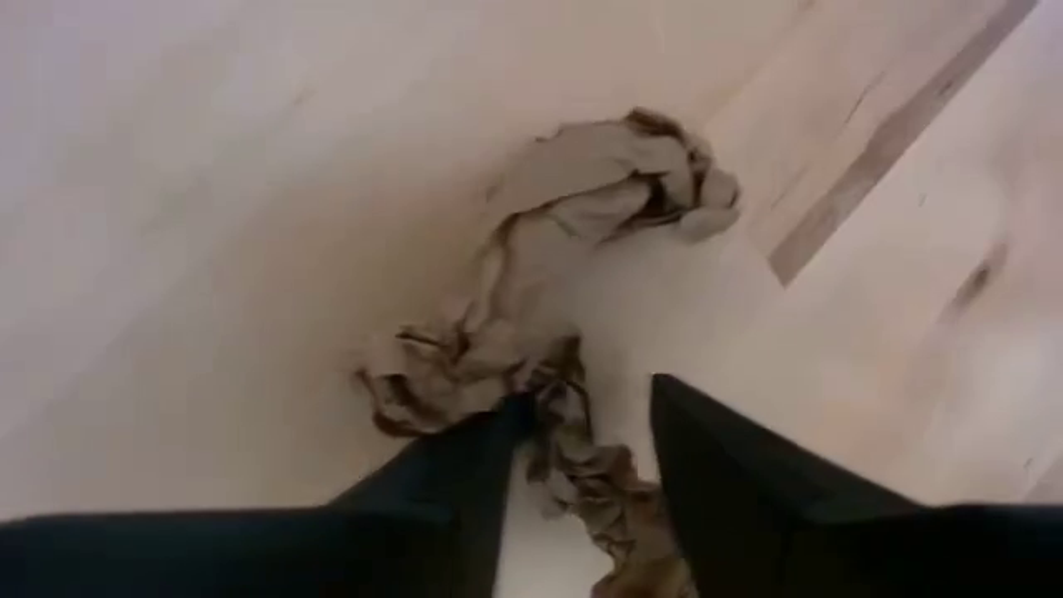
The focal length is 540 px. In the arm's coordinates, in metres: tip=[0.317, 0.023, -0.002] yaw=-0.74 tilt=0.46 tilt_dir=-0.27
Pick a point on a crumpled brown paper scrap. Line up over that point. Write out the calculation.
Crumpled brown paper scrap: pixel (557, 273)
Going straight down, the gripper lands at: (585, 398)
Error right in the picture ≈ -0.011 m
Error up in the picture ≈ 0.027 m
Picture right, in the arm's axes = (cos(yaw), sin(yaw)) = (cos(-0.74), sin(-0.74)) = (0.738, -0.674)
Picture up, in the arm's axes = (-sin(yaw), cos(yaw)) = (0.674, 0.738)
Move = error right × picture right + error up × picture up = -0.011 × (0.738, -0.674) + 0.027 × (0.674, 0.738) = (0.010, 0.027) m
Target = tip + move = (0.317, 0.023) + (0.010, 0.027) = (0.327, 0.050) m
Length of the move = √(0.010² + 0.027²) = 0.029 m
Lined up before moving (within 0.02 m)? 0.029 ≥ 0.02, so no
